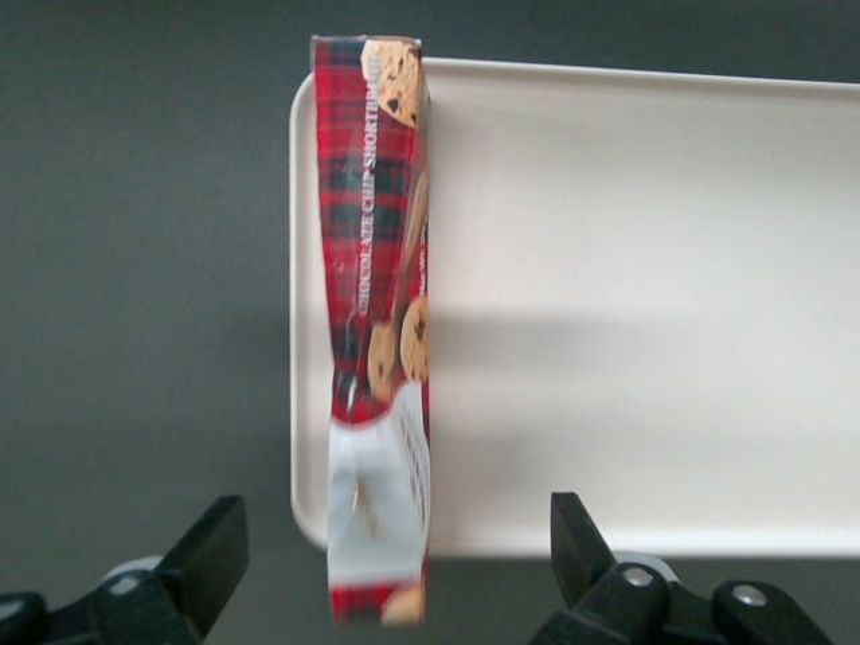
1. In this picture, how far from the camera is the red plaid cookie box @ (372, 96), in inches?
Roughly 7.4 inches from the viewpoint.
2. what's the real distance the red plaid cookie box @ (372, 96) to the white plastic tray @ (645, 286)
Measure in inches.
I'd say 7.1 inches.
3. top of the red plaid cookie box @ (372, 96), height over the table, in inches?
Its top is 3.3 inches up.
